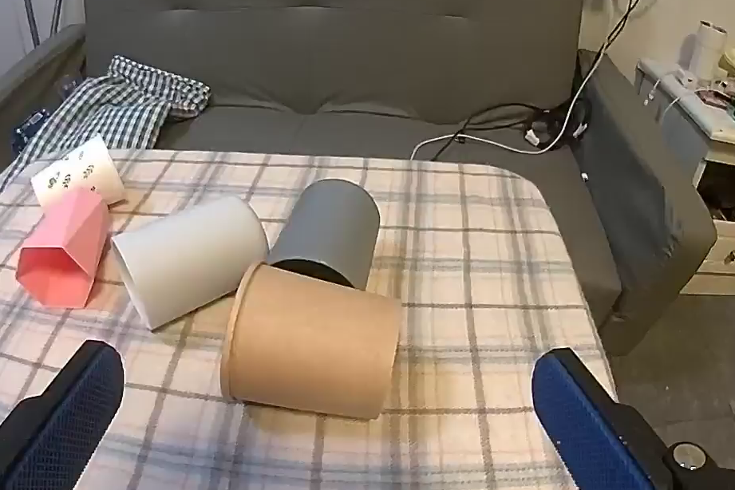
Give me the width of the brown paper cup located at (306,344), please.
=> 88 mm.
